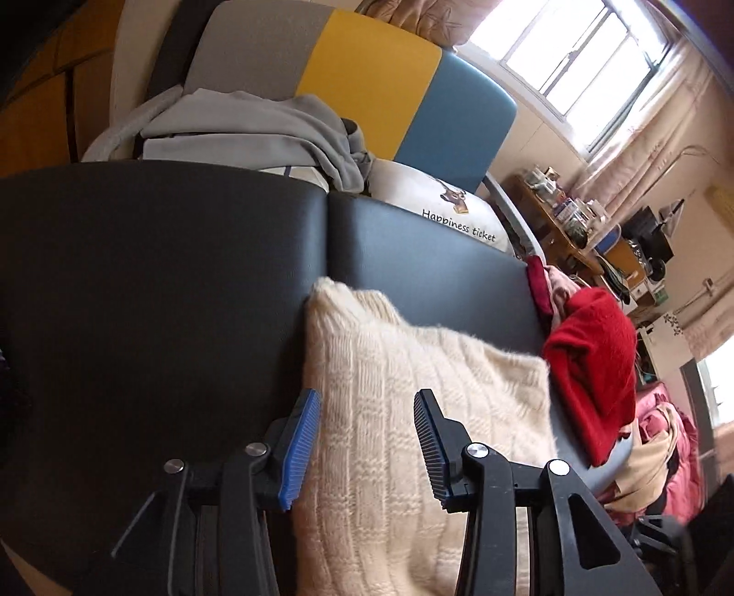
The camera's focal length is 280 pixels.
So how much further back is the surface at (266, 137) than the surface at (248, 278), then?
249 millimetres

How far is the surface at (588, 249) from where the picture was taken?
1235 millimetres

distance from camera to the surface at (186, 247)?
267 millimetres

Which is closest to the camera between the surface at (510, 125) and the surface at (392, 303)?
the surface at (392, 303)

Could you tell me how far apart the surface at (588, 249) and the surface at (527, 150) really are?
662 millimetres

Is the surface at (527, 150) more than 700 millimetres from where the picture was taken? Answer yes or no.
yes

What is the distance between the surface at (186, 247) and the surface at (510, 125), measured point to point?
1169 millimetres

